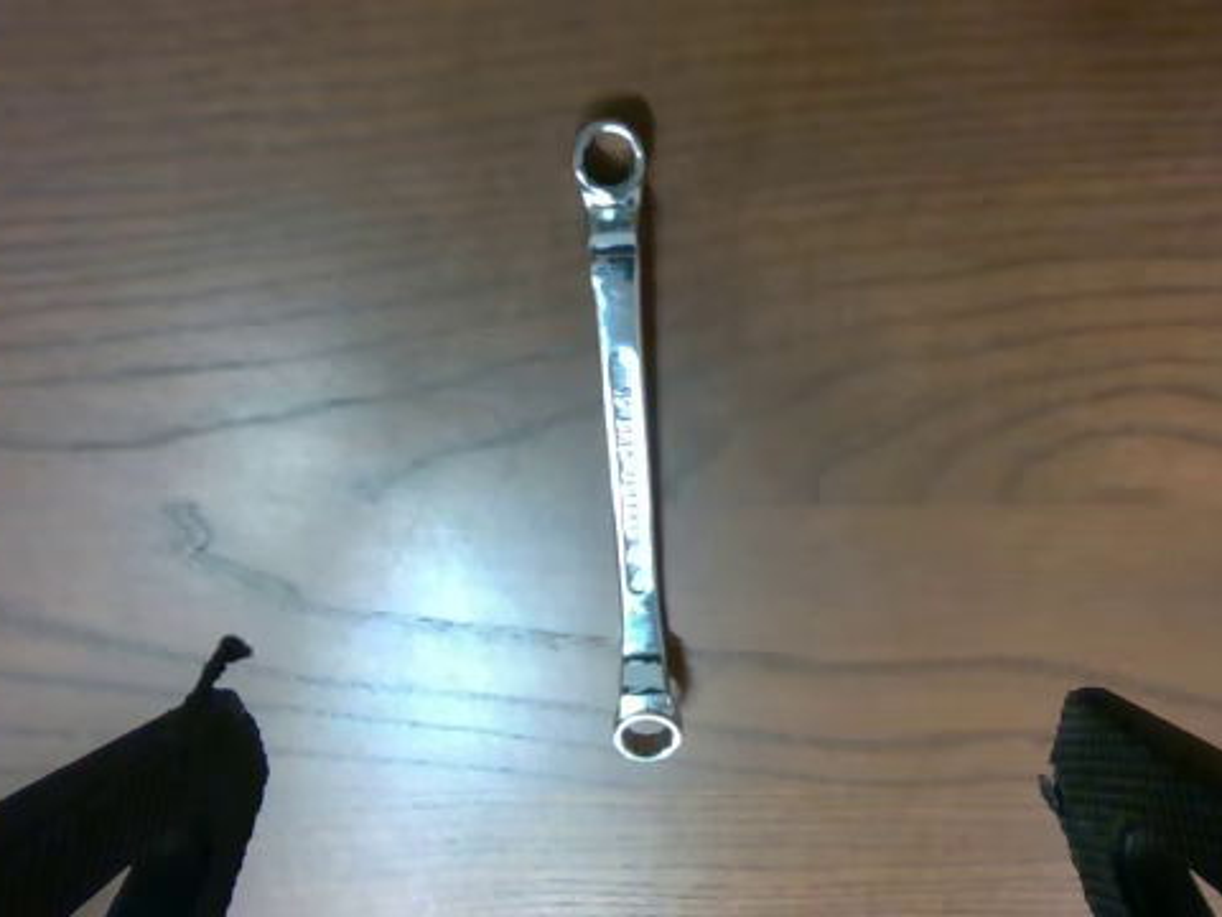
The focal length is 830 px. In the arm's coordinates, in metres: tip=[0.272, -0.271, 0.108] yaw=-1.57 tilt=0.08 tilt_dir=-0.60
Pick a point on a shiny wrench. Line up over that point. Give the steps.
Shiny wrench: pixel (647, 711)
Spot straight below the gripper: (629, 441)
Gap right in the picture ~ 0.004 m
Gap up in the picture ~ -0.076 m
Picture right, in the arm's axes = (cos(yaw), sin(yaw)) = (cos(-1.57), sin(-1.57)) = (0.001, -1.000)
Picture up, in the arm's axes = (-sin(yaw), cos(yaw)) = (1.000, 0.001)
Move = gap right * picture right + gap up * picture up = 0.004 * (0.001, -1.000) + (-0.076) * (1.000, 0.001) = (-0.076, -0.004) m
Target = tip + move = (0.272, -0.271) + (-0.076, -0.004) = (0.196, -0.275) m
Length of the move = sqrt((-0.076)**2 + (-0.004)**2) = 0.076 m
Lined up before the move (within 0.02 m)? 0.076 >= 0.02, so no
